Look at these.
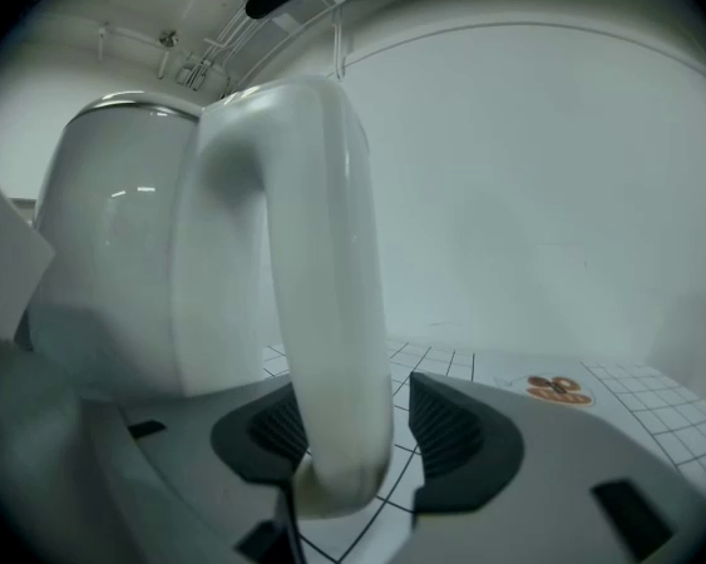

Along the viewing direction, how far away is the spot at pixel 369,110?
Around 24.3in
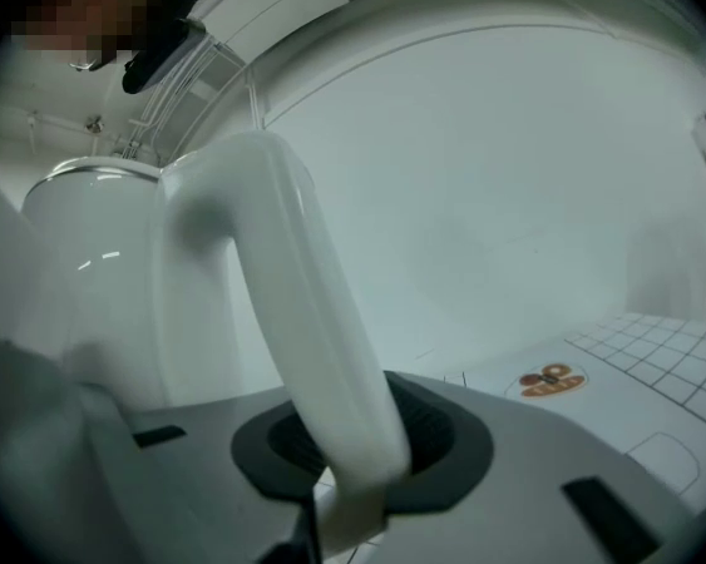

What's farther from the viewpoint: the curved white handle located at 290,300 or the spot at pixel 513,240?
The spot at pixel 513,240
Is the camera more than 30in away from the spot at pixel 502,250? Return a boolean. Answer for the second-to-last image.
False
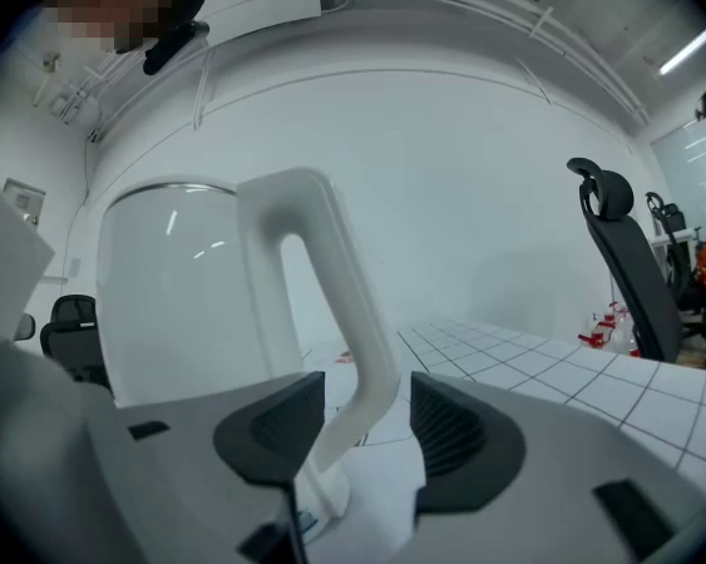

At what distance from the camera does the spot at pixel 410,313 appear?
Around 25.6in
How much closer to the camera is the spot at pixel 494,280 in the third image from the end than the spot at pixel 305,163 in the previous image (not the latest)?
11.6in
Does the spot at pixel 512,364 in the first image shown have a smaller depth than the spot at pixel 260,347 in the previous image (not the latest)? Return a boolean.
True
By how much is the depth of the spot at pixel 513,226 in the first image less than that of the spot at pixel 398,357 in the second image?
5.7in
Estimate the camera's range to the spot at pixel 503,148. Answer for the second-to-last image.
Around 15.8in
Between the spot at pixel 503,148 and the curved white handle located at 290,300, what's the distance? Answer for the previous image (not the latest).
Around 28.1in
